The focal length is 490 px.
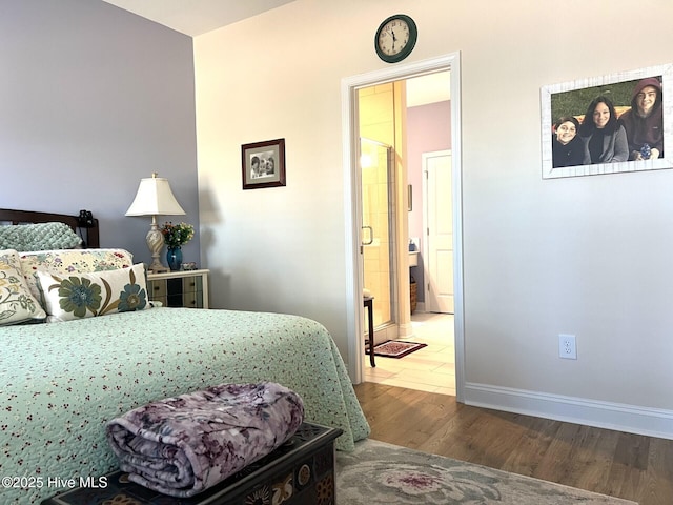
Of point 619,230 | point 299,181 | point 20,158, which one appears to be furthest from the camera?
point 299,181

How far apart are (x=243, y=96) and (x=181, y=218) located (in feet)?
3.65

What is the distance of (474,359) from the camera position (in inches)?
116

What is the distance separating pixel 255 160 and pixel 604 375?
2.76m

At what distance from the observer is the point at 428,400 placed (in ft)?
10.1

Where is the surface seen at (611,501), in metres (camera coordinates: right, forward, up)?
(1.03, 1.85, -0.93)

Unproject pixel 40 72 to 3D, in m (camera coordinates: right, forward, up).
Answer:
(-1.90, 3.18, 1.16)

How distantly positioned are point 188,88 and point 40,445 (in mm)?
3539

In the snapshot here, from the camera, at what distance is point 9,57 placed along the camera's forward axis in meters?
3.02

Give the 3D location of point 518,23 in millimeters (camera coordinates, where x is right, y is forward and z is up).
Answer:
(1007, 2725, 1262)

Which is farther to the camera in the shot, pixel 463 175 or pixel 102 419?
pixel 463 175

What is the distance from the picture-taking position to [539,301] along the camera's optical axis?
107 inches

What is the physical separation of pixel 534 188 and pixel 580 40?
2.57 ft

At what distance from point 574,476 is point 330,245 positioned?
6.65 ft

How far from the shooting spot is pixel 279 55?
369 cm

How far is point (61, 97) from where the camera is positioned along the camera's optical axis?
3289 mm

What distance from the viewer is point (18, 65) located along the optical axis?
3059 millimetres

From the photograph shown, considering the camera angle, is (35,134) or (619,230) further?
(35,134)

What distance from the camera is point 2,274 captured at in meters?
2.17

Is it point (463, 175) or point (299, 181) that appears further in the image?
point (299, 181)

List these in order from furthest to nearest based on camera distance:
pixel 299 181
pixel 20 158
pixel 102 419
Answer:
pixel 299 181
pixel 20 158
pixel 102 419

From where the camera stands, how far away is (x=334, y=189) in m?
3.46

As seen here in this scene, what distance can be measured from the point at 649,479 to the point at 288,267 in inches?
98.4
